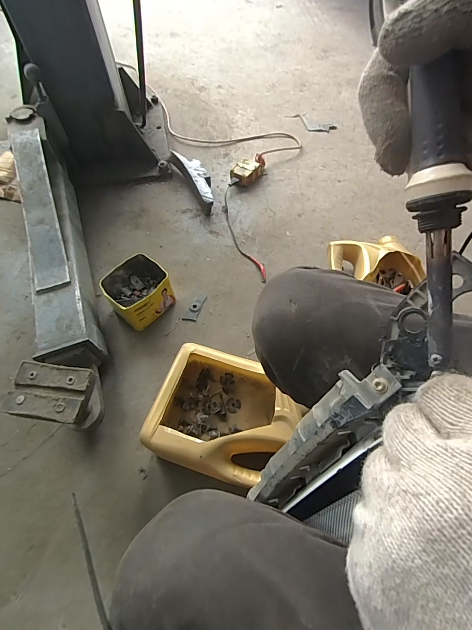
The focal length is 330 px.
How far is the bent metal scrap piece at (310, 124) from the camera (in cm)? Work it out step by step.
Endpoints: (286, 116), (333, 130)
True size ≈ 18.1 cm
Apparent size = √((333 - 286)² + (130 - 116)²) = 49 px
Distance from the camera = focal length · true size / apparent size = 330 · 18.1 / 49 = 121.9 cm
